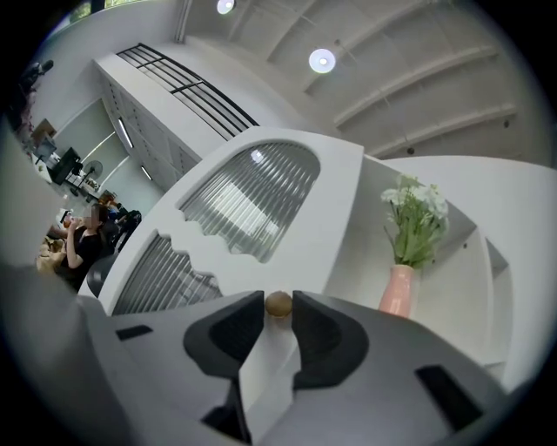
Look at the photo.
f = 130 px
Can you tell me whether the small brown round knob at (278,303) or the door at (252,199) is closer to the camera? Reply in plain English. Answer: It's the small brown round knob.
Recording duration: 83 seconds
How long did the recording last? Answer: 83 seconds
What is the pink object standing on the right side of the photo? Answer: A vase
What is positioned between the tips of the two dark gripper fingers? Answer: A small round brown knob
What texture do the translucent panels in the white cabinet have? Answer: Ribbed, with parallel ridges
